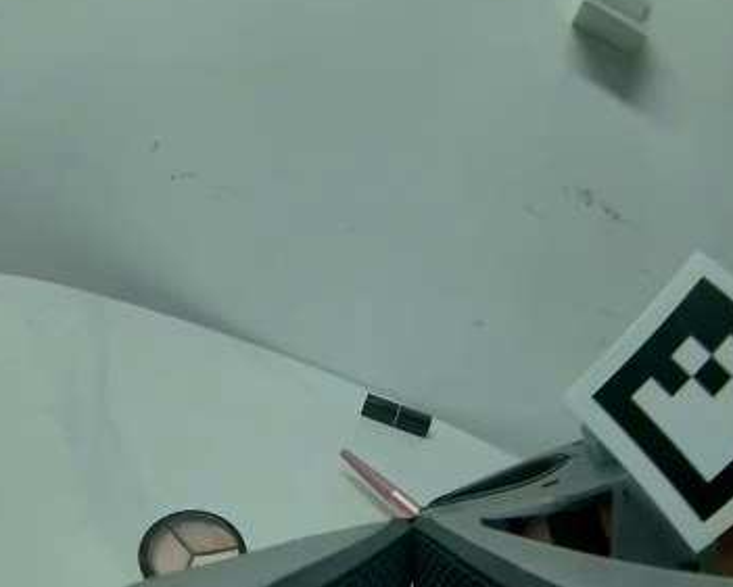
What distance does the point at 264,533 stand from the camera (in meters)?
0.15

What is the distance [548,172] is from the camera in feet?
1.09

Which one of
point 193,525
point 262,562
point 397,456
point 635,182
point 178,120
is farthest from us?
point 178,120

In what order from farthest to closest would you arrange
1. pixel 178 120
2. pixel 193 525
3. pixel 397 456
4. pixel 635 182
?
pixel 178 120 → pixel 635 182 → pixel 397 456 → pixel 193 525

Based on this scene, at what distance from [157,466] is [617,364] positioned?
0.25 m

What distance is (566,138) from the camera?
1.066ft

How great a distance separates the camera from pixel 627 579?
0.04 meters

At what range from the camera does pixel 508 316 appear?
0.35 metres

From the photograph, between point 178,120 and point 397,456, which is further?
point 178,120

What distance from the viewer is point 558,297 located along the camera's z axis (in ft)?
1.10

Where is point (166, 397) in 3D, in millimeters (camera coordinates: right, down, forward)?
(-174, 80, 243)

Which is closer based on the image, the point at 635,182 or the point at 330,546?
the point at 330,546

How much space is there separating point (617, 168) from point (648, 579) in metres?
0.43

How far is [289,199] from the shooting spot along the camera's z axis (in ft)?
1.30

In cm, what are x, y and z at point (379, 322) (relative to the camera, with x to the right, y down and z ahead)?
(1.4, 3.4, 37.8)

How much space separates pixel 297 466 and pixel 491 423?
257 mm

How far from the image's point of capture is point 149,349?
0.31 m

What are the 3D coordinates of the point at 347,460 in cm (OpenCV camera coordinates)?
(-1.8, 13.0, 22.5)

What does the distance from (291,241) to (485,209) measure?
9.14 inches

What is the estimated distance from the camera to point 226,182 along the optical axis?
412 millimetres

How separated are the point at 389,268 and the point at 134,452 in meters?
0.30

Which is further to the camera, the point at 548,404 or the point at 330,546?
the point at 548,404

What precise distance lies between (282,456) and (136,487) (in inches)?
4.13
